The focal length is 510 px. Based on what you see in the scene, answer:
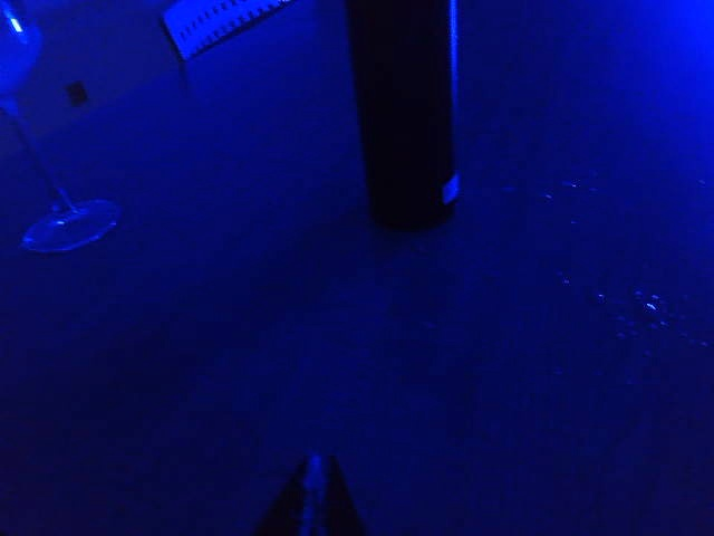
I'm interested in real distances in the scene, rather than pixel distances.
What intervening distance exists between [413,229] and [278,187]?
0.143 m

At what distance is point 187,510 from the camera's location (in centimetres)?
21.9

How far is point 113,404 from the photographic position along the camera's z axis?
0.272 m

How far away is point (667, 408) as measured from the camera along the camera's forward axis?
0.735ft

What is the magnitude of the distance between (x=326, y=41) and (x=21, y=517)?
74.2 centimetres

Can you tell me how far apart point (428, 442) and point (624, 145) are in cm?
31.1

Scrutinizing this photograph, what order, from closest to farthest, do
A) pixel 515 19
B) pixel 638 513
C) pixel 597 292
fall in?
pixel 638 513
pixel 597 292
pixel 515 19

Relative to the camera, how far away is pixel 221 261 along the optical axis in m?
0.362

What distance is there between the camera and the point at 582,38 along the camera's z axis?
635mm

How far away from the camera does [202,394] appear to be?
0.882 feet

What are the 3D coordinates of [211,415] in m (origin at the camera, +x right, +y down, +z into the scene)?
(-0.077, 0.075, 0.257)

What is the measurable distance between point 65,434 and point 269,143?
337 mm

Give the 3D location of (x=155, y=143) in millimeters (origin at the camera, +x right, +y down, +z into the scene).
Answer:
(-229, -135, 562)

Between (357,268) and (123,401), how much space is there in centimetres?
15.6

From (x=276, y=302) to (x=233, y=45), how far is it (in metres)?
0.699

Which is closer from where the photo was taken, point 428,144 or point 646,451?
point 646,451

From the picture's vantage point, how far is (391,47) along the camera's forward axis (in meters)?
0.286

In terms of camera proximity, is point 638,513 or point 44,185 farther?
point 44,185

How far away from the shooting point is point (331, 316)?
301 mm

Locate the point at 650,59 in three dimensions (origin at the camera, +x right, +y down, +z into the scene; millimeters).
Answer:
(310, -223, 549)

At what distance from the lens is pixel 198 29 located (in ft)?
2.965

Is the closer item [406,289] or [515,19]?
[406,289]

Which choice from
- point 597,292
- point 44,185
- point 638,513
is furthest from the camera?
point 44,185
